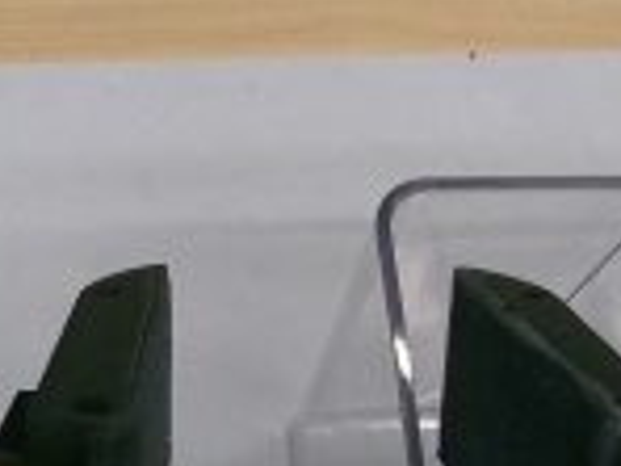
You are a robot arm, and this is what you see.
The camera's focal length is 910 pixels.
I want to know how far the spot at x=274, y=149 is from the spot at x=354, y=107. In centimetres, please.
2.7
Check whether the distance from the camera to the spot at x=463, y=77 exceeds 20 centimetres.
yes
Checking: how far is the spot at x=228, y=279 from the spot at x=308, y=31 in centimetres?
10.1
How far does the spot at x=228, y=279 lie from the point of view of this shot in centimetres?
23.2
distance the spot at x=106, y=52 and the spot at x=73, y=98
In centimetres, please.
3.7
